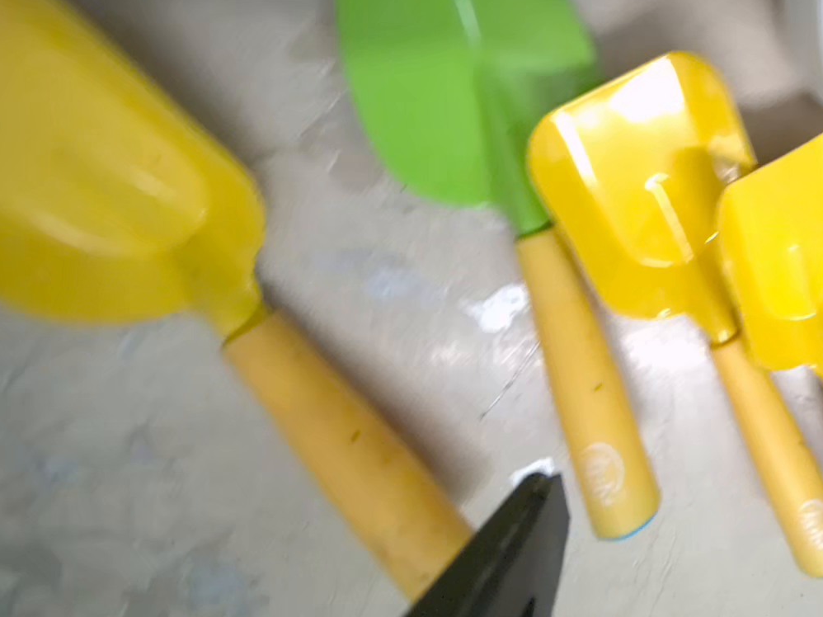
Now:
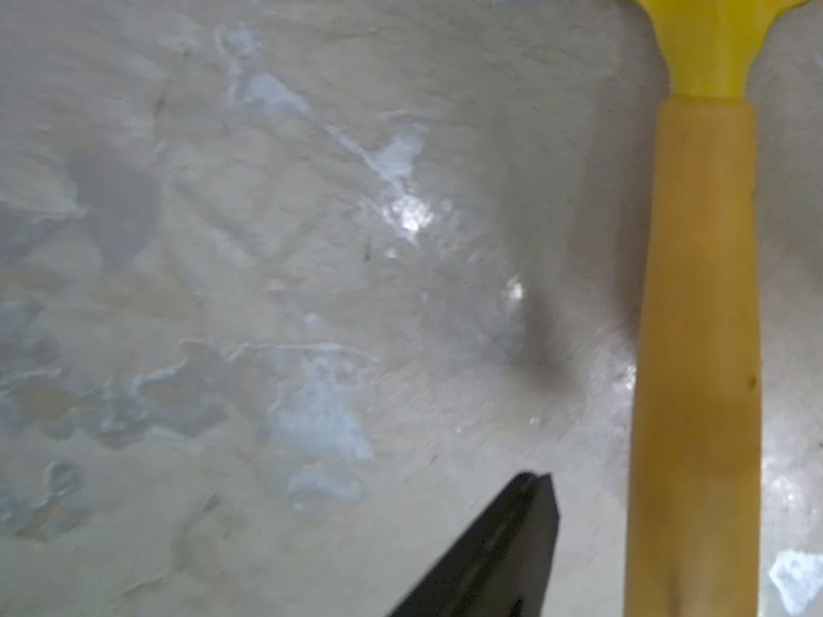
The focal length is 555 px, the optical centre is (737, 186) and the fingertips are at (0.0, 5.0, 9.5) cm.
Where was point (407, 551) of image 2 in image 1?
[316, 607]
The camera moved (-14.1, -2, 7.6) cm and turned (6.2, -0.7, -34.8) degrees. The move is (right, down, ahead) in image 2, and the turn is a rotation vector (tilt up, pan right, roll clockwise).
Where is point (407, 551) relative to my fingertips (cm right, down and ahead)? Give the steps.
Same point in image 1: (316, 607)
Lens distortion: small, but non-square pixels can throw off triangulation
Depth by eye ~ 11.4 cm
Right of the camera ~ -6.8 cm
Down from the camera ~ 7.1 cm
From the fingertips = (right, down, depth) - fingertips = (-6.8, 7.1, 11.4) - (0.0, 5.0, 9.5) = (-6.8, 2.1, 1.9) cm
Between the fingers? no
